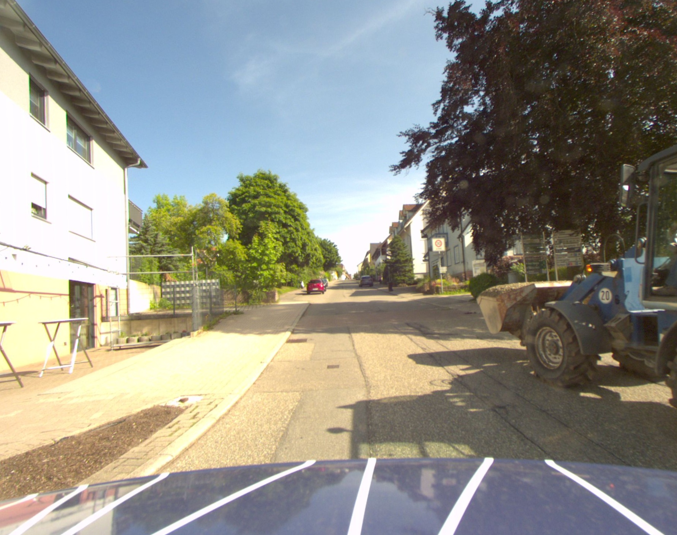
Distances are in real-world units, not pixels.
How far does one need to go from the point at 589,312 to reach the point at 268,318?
39.4ft

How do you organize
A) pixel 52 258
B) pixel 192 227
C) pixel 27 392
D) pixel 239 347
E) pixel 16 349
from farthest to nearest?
pixel 192 227 > pixel 52 258 > pixel 16 349 > pixel 239 347 > pixel 27 392

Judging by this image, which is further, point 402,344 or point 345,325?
point 345,325

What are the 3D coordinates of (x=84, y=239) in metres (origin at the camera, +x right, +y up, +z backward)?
(-9.22, 0.98, -13.82)

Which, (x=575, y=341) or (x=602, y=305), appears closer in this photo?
(x=575, y=341)

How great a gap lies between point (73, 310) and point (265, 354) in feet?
29.0

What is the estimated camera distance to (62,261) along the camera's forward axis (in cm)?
1204

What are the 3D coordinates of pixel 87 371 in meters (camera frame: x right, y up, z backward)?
(-5.57, -2.36, -8.27)

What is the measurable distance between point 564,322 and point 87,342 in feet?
50.9

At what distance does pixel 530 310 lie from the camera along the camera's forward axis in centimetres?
484

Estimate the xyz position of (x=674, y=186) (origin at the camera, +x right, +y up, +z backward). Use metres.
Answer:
(3.07, 0.74, -2.90)

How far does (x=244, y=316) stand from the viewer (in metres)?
15.4

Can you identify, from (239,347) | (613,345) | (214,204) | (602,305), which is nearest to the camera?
(613,345)

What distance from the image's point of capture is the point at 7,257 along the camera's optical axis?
31.5 ft

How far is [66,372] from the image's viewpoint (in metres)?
9.24

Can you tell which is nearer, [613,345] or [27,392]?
[613,345]

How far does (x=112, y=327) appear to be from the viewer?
46.7ft

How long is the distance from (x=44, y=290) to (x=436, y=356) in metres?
11.4

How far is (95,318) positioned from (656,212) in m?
16.5

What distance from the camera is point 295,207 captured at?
3062cm

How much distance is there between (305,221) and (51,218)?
22055 millimetres

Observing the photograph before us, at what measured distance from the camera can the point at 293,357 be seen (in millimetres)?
7467

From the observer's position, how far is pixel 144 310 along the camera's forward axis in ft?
64.3
